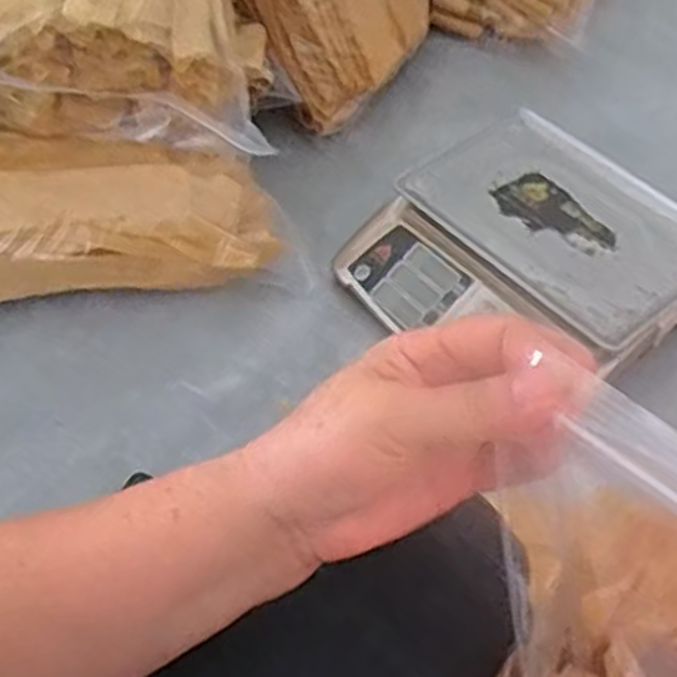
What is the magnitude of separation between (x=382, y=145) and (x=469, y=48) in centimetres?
27.0

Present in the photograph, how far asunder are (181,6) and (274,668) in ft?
2.447

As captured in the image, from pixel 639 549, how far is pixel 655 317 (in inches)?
26.38

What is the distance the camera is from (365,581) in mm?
350

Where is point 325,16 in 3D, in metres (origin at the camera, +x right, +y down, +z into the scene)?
(-0.018, -0.429, 1.135)

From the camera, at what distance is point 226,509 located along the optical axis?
12.66 inches

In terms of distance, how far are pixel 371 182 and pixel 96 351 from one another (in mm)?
491

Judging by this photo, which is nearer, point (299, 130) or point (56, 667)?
point (56, 667)

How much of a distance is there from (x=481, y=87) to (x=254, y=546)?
1.146 m

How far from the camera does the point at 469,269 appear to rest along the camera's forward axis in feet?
3.301

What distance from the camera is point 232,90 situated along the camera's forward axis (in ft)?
3.172

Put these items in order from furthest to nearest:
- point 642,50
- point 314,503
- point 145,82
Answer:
point 642,50 → point 145,82 → point 314,503

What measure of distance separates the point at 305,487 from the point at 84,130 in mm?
791

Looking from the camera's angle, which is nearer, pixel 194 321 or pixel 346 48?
pixel 194 321

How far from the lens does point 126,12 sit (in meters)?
0.866

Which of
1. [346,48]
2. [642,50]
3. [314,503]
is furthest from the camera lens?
[642,50]

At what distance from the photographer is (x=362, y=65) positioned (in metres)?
1.207

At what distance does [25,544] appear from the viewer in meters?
0.324

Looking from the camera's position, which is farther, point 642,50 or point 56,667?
point 642,50

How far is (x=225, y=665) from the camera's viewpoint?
0.353 meters

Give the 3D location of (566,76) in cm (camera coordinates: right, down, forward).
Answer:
(36.0, -41.6, 138.0)

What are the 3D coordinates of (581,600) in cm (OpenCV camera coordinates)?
(9.3, 10.1, 33.7)

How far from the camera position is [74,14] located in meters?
0.851
